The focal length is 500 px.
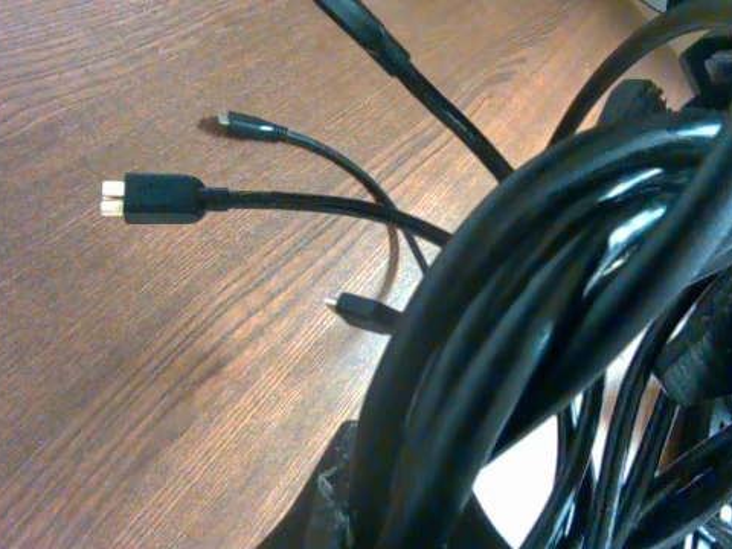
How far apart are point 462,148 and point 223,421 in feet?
0.960

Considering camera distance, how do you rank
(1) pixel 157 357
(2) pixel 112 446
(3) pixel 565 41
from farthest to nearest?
(3) pixel 565 41
(1) pixel 157 357
(2) pixel 112 446

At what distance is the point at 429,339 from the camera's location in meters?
0.073

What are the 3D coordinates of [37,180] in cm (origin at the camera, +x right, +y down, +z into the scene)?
(-16.9, -4.8, 26.5)

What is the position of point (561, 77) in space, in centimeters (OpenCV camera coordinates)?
(22.4, -22.5, 54.9)

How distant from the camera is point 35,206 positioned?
0.260 m

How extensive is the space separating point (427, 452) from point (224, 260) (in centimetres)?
24.5

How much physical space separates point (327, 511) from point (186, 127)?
0.300m

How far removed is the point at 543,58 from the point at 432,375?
57.5 centimetres

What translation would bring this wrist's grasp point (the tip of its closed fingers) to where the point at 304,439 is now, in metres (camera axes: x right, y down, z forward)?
(-0.039, 0.057, 0.178)

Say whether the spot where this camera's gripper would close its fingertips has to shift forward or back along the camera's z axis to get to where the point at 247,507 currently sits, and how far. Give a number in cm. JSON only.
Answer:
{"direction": "forward", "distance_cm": 15.4}

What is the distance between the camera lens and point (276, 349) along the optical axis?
0.285m

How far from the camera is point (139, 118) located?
30.3 centimetres

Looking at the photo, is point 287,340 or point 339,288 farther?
point 339,288

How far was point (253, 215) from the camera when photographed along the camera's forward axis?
12.26 inches

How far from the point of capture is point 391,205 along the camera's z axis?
360 millimetres

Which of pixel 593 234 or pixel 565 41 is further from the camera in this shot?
pixel 565 41

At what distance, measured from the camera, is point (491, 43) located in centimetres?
50.8

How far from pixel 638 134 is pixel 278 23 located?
1.228ft

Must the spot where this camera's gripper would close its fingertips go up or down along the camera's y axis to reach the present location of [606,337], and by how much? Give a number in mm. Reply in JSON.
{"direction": "up", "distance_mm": 25}

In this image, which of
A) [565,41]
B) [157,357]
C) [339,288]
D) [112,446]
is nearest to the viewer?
[112,446]

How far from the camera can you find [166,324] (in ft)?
0.871

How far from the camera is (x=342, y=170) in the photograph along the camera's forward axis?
35.6cm

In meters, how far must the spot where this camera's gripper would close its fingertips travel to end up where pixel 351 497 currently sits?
0.031

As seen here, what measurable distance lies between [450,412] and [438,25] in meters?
0.492

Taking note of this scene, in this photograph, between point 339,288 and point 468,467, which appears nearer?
point 468,467

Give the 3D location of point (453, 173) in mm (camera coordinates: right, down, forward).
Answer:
(73, -84, 407)
